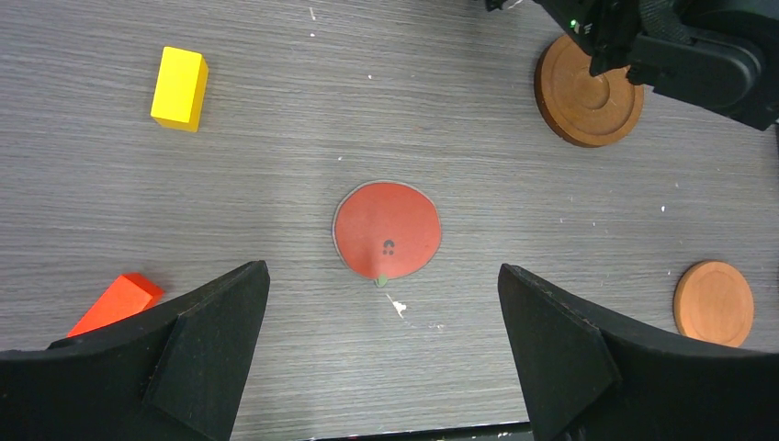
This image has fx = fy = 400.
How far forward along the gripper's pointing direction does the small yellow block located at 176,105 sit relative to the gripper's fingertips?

5.9 inches

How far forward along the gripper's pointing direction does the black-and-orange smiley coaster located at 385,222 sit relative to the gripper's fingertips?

4.8 inches

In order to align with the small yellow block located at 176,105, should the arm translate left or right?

left

